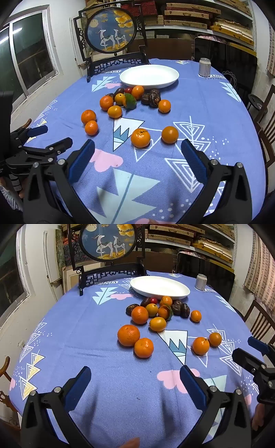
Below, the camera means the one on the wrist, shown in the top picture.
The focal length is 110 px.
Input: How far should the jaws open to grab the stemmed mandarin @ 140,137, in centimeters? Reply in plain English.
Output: To grasp the stemmed mandarin @ 140,137, the gripper must open about 3.9 centimeters.
